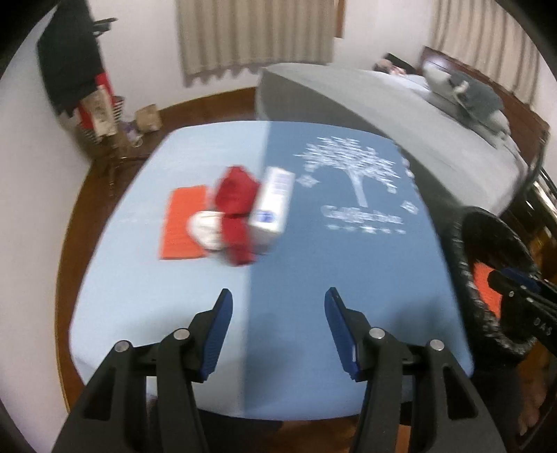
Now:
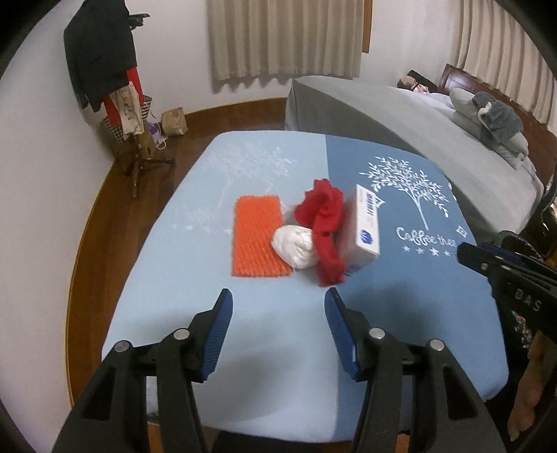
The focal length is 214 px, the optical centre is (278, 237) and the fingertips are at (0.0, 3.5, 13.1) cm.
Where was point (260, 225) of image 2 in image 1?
[185, 213]
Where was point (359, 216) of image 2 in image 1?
[264, 197]
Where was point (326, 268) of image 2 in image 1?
[235, 248]
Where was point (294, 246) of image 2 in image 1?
[200, 229]
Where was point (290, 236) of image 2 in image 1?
[195, 221]
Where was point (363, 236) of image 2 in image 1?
[263, 216]
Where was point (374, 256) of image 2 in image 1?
[275, 234]
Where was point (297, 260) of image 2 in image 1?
[207, 241]
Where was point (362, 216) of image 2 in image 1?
[267, 197]
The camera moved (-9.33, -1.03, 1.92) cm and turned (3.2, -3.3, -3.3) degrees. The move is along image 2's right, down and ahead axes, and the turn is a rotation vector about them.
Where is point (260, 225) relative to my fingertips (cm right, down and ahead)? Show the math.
Match in image 1: (185, 213)
Lens distortion: too large to triangulate
Depth by eye ≈ 28.2 cm
Right of the camera = (x - centre x) · depth / focal length = (260 - 278) · 28.2 / 214 = -2.4 cm
Down from the camera = (y - centre y) · depth / focal length = (225 - 237) · 28.2 / 214 = -1.6 cm
From the fingertips = (right, down, depth) - fingertips = (-2.4, -1.6, 28.2) - (0.0, 3.5, 13.1) = (-2.4, -5.1, 15.1) cm
Between the fingers? no
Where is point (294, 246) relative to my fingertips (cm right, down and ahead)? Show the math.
Match in image 1: (200, 229)
Lens distortion: small
With the camera's turn undone = (200, 229) rotated by (-3.2, 3.3, 3.3) degrees = (214, 237)
Disparity in x = 214 - 294 = -80 px
Pixels from centre = 214 - 278 = -64 px
Depth = (focal length · move right - pixels from centre · move ahead) / disparity = (214 · (-9.33) - (-64) · 1.92) / (-80) = (-1996.62 - (-122.88)) / (-80) = -1873.74 / (-80) = 23.4 cm
Right of the camera = (x - centre x) · depth / focal length = (294 - 278) · 23.4 / 214 = 1.7 cm
Down from the camera = (y - centre y) · depth / focal length = (246 - 237) · 23.4 / 214 = 1.0 cm
From the fingertips = (right, down, depth) - fingertips = (1.7, 1.0, 23.4) - (0.0, 3.5, 13.1) = (1.7, -2.5, 10.3) cm
Between the fingers? no
